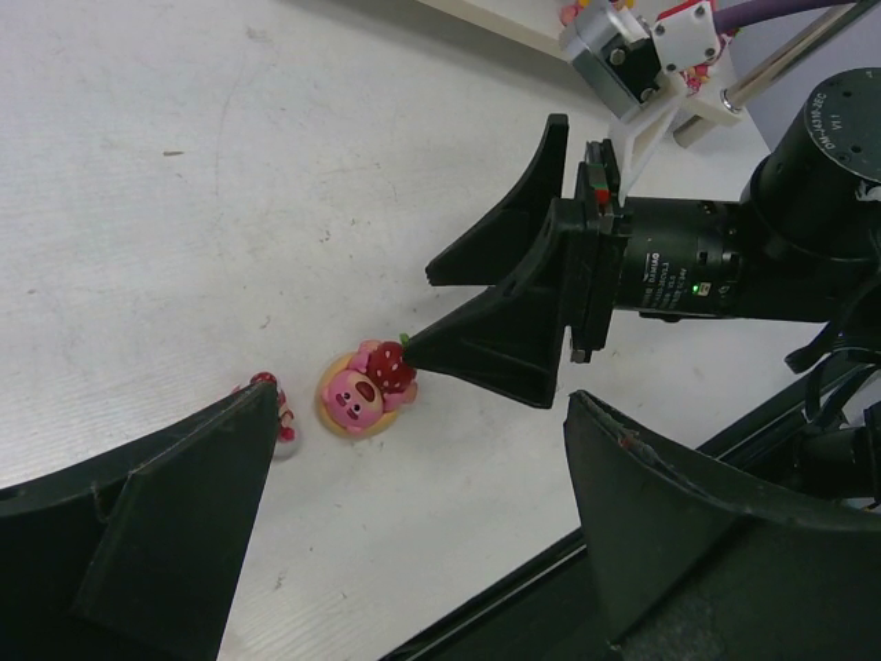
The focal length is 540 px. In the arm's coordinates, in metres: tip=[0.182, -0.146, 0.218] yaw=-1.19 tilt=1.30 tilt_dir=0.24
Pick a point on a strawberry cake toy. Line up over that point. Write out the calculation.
Strawberry cake toy: at (362, 393)
Where the gripper would land: (282, 479)
Gap right in the picture ≈ 0.035 m
Gap up in the picture ≈ 0.047 m
Picture right, in the arm's axes = (cos(yaw), sin(yaw)) = (cos(-1.19), sin(-1.19)) = (0.372, -0.928)
Picture up, in the arm's axes = (-sin(yaw), cos(yaw)) = (0.928, 0.372)
Move = gap right · picture right + gap up · picture up = 0.035 · (0.372, -0.928) + 0.047 · (0.928, 0.372) = (0.057, -0.015) m
New position = tip + move = (0.182, -0.146) + (0.057, -0.015) = (0.239, -0.161) m
Length of the move = √(0.057² + (-0.015)²) = 0.059 m
Lined up before moving (within 0.02 m)? 0.059 ≥ 0.02, so no
